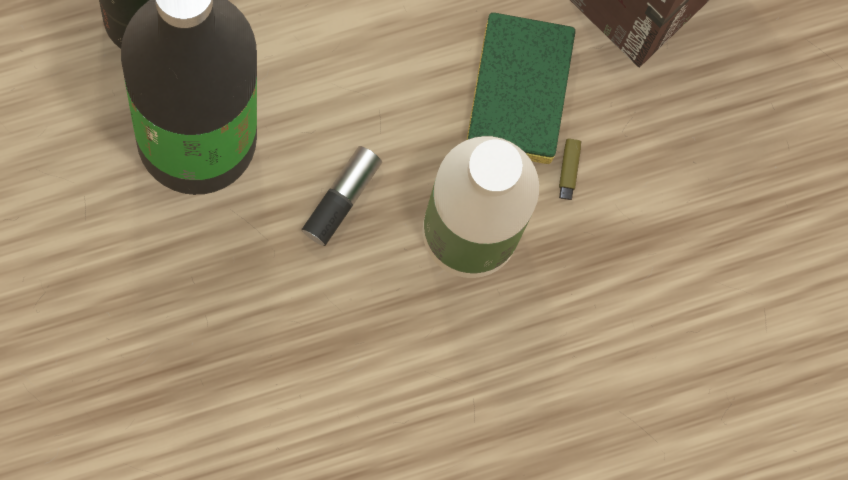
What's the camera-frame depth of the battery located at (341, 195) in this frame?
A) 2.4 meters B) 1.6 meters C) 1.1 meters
B
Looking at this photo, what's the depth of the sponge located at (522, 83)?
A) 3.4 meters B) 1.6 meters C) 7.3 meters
B
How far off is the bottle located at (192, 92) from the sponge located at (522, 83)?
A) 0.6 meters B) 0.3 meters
B
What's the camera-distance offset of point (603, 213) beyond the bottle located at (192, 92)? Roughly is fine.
0.2 meters
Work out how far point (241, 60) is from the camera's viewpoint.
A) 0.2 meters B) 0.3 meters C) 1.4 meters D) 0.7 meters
C
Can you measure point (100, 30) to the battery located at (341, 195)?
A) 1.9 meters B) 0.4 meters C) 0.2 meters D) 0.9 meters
C
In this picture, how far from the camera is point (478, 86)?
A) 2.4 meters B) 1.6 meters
B
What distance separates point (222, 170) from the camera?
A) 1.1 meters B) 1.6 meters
B
